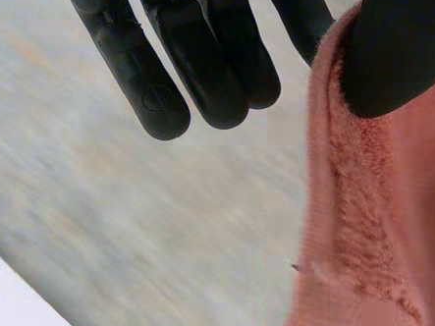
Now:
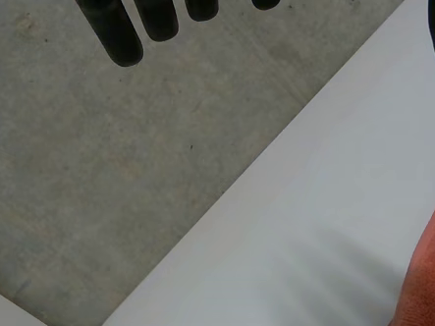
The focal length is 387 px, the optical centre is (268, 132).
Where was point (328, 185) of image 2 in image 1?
out of view
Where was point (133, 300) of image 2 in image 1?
out of view
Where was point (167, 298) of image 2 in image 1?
out of view
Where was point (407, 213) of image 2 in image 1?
out of view
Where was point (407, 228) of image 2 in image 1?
out of view
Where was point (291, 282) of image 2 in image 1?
out of view
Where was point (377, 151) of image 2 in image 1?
out of view
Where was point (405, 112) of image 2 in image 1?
out of view
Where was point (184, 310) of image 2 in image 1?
out of view
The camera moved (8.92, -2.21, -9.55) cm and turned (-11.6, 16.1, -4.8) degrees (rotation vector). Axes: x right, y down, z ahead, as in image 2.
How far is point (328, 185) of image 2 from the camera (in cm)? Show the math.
Match in image 1: out of view, so can't triangulate
Estimated depth ≈ 45.8 cm
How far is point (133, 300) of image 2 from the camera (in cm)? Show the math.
Match in image 1: out of view, so can't triangulate
Estimated depth ≈ 61.9 cm
